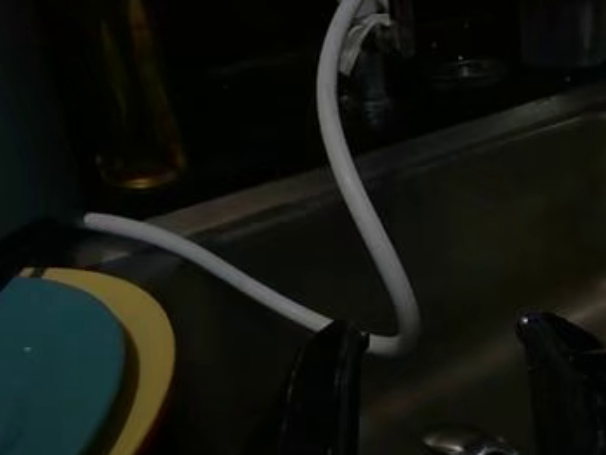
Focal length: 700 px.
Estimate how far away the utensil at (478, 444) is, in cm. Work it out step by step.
Actual span ≈ 7.1 cm
Edges: (422, 438), (514, 448)
Span in pixels = √((514 - 422)² + (448 - 438)²) = 93 px
Distance from the camera = focal length · actual span / span in pixels = 700 · 7.1 / 93 = 53.4 cm
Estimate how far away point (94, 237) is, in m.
0.433
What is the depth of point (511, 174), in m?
0.593
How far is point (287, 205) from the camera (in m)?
0.495
